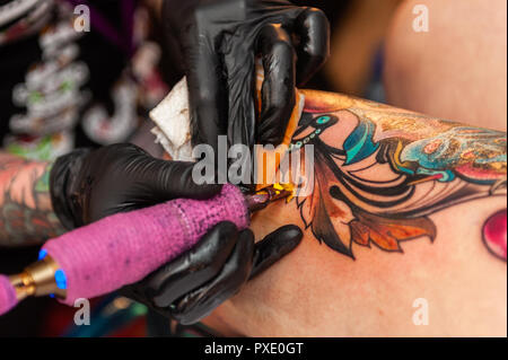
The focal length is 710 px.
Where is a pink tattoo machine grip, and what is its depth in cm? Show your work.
Position in the image: (138, 243)
Opposite edges: (61, 272), (244, 200)
Apparent span = √((244 - 61)² + (272 - 200)²) = 197 px
Real span ≈ 9.5 cm
Distance = focal length × real span / apparent span = 710 × 9.5 / 197 = 34.2 cm
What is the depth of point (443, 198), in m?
0.366
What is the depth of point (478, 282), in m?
0.344
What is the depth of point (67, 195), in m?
0.470
